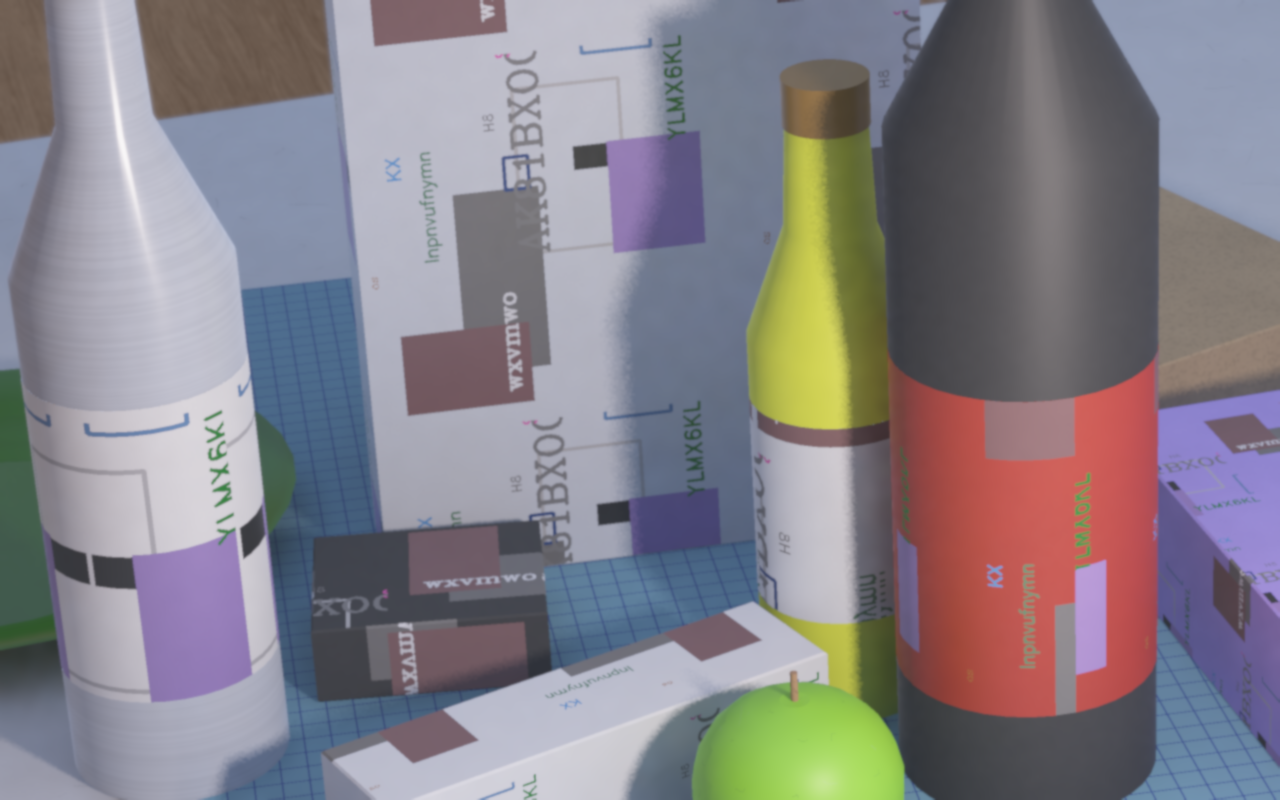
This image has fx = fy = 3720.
lens-to-box at column 429, row 610 distance: 1.33m
depth order the spot at pixel column 342, row 347 vs the spot at pixel column 772, row 359 - farther: the spot at pixel column 342, row 347
the spot at pixel column 686, row 731 observed depth: 1.25m
